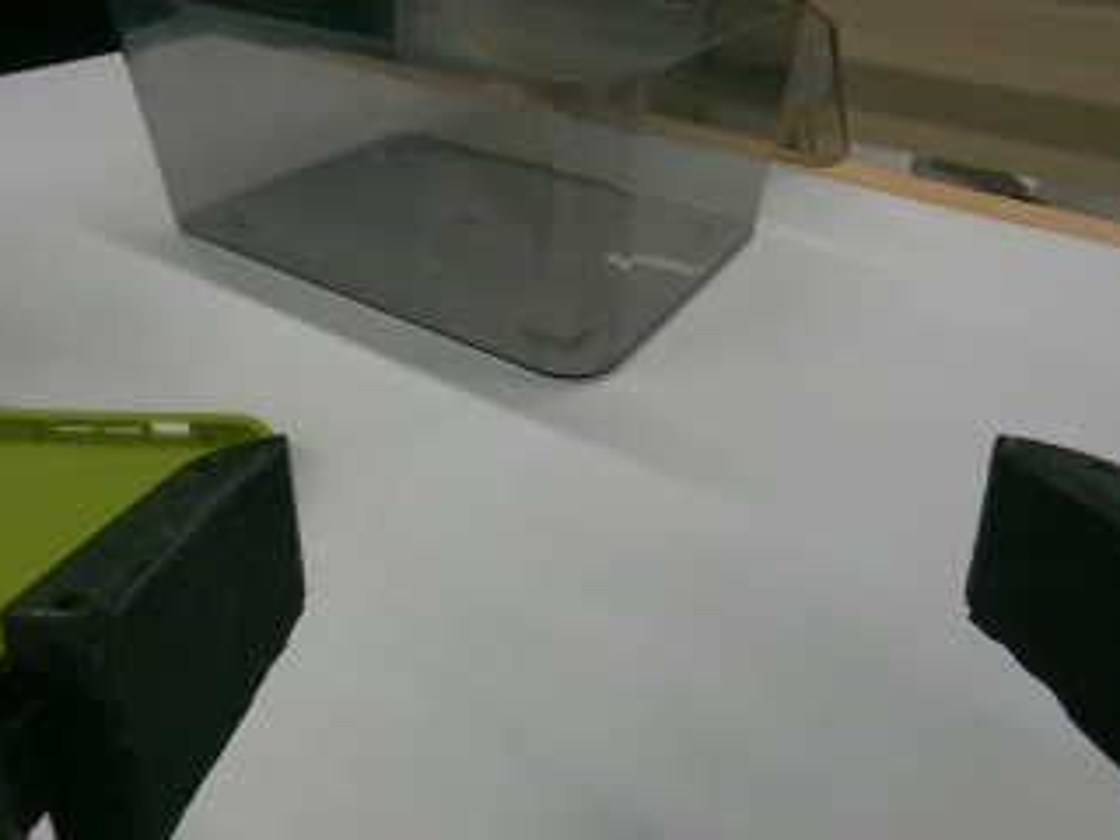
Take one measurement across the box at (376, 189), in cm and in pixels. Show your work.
Actual size ≈ 24.8 cm
Opposite edges: (169, 189), (761, 189)
Size in the image = 761 - 169 = 592 px
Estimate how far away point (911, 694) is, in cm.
16.8
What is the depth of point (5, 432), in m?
0.214
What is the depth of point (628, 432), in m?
0.237
